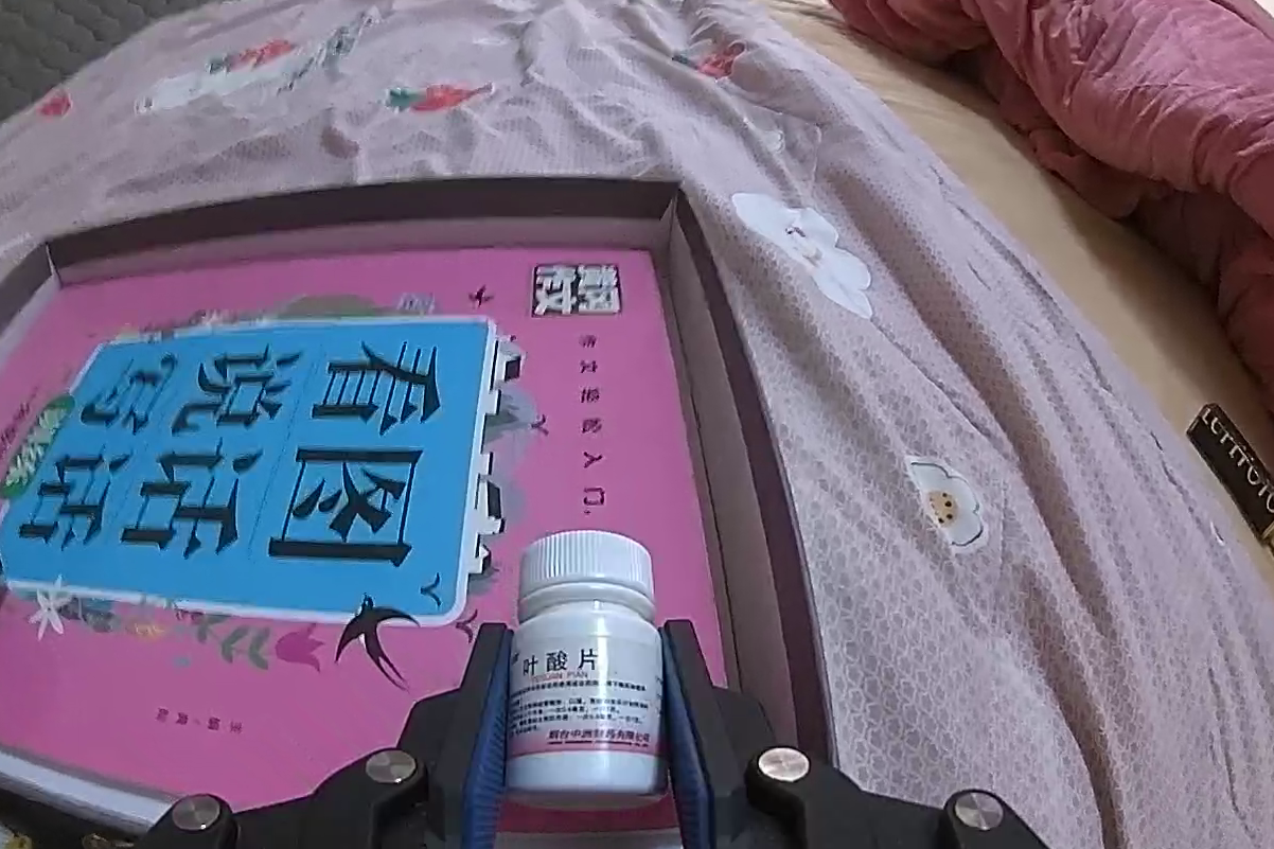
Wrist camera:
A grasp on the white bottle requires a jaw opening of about 25 millimetres.
